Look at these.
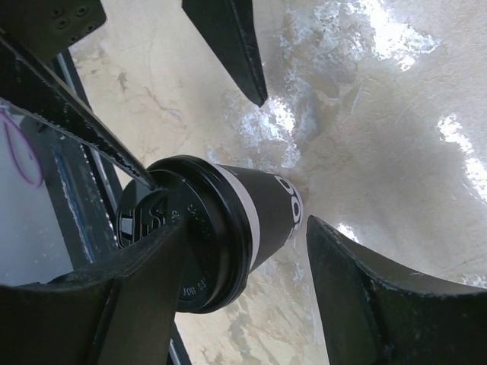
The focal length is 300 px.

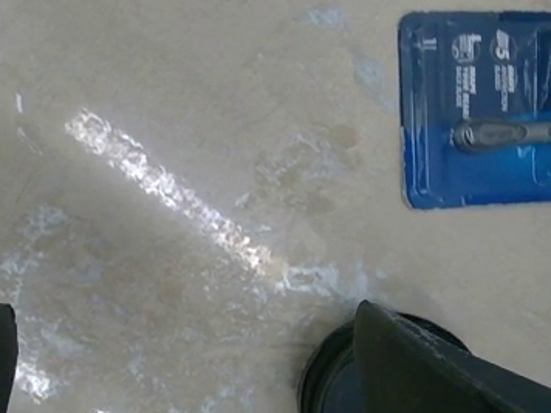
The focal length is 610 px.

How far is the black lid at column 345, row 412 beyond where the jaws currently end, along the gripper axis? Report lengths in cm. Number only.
4.2
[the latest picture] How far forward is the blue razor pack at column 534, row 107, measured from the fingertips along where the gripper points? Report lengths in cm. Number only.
18.4
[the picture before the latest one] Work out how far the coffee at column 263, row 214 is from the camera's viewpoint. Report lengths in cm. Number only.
17.2
